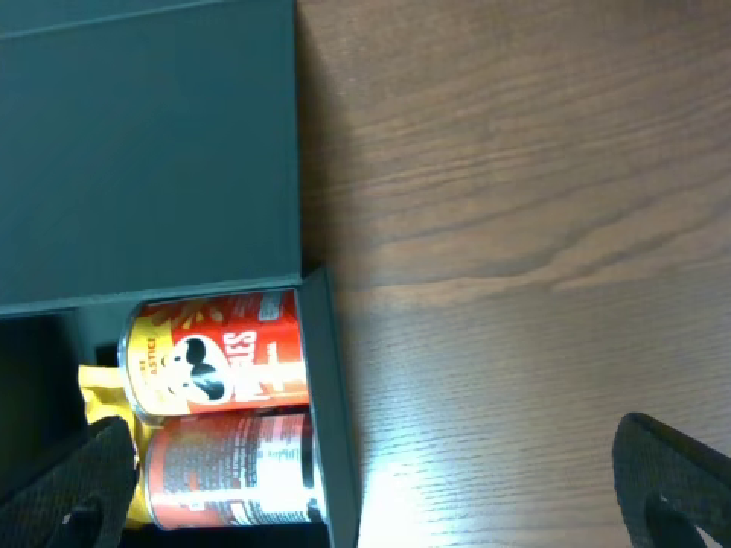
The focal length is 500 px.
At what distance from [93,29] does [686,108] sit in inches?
14.11

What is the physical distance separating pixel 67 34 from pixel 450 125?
0.24 metres

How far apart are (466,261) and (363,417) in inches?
4.88

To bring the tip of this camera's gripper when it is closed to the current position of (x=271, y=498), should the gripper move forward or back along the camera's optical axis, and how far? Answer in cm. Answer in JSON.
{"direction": "forward", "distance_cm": 17.2}

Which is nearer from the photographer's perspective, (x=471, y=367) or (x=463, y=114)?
(x=463, y=114)

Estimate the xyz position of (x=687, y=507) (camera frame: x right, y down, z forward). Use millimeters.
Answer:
(49, 35, 74)

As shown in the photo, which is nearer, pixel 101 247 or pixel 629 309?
pixel 101 247

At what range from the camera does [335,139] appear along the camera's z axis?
0.993ft

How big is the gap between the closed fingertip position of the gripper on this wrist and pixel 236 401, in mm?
187

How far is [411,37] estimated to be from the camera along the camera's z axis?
291mm

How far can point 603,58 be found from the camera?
0.932 feet

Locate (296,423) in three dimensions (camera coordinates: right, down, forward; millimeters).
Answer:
(-38, 84, 276)

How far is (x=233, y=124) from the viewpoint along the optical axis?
26.7 cm

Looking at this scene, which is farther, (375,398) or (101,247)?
(375,398)

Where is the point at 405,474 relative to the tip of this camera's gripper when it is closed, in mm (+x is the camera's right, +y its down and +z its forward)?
(27, 101, 238)

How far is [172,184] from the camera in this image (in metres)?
0.26

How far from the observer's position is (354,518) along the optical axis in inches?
12.54

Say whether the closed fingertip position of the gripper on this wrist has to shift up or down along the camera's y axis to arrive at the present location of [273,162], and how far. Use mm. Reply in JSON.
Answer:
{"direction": "up", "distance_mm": 92}

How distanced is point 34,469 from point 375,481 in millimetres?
294

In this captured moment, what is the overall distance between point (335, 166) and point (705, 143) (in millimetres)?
219

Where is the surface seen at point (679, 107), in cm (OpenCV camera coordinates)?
(18.3, -9.7, 28.5)

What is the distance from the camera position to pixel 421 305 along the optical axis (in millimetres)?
315

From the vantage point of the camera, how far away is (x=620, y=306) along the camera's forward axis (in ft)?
1.00

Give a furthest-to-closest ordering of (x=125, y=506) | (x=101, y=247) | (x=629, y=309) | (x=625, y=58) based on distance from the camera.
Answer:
(x=629, y=309), (x=625, y=58), (x=101, y=247), (x=125, y=506)

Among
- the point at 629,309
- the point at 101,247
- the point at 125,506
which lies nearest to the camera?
the point at 125,506

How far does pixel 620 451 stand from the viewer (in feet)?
0.30

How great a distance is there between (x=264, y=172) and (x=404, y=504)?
0.24m
